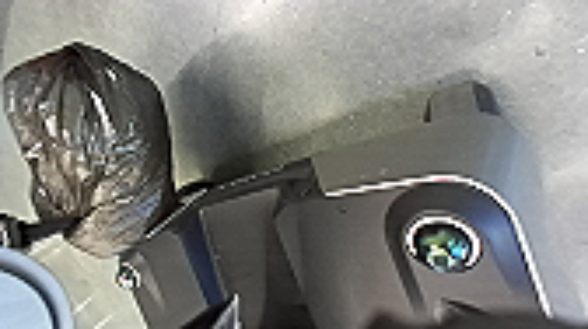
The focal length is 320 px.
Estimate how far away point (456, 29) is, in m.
0.435
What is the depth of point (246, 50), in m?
0.606
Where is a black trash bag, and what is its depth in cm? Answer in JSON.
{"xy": [85, 106], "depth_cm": 44.9}
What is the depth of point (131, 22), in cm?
72.3
